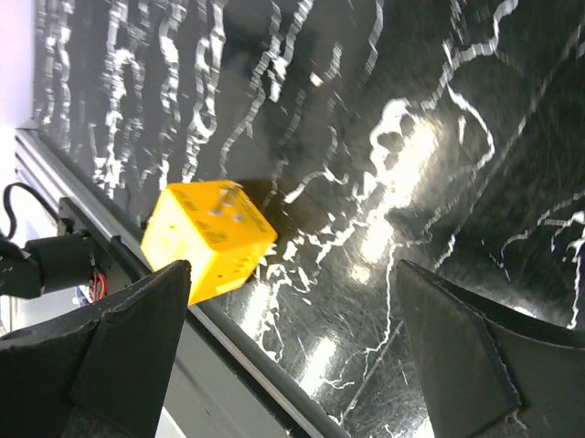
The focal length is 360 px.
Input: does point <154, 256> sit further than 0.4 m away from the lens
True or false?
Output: False
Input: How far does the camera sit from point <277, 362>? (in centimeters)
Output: Around 26.9 cm
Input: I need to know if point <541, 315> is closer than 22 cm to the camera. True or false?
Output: True
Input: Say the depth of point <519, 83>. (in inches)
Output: Around 6.0 in
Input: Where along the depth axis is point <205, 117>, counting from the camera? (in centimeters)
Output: Around 28.3 cm
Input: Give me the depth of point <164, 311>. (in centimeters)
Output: Around 12.1 cm
